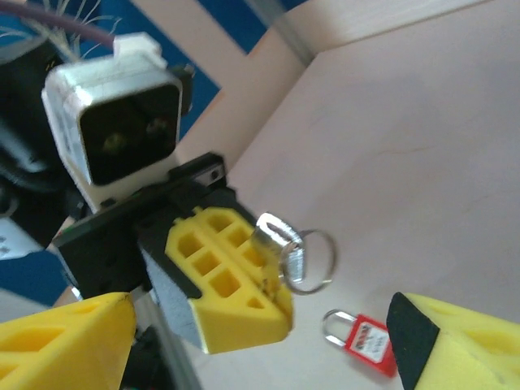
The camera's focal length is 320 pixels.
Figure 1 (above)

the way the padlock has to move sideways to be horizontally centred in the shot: left.
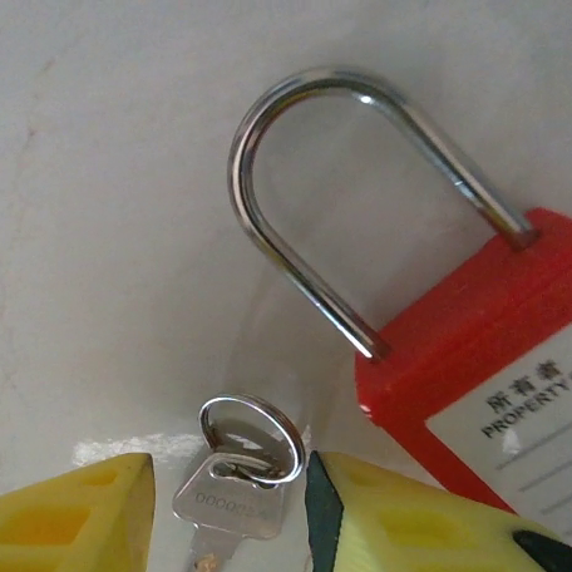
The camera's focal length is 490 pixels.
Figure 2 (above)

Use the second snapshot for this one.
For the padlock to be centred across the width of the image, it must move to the left.
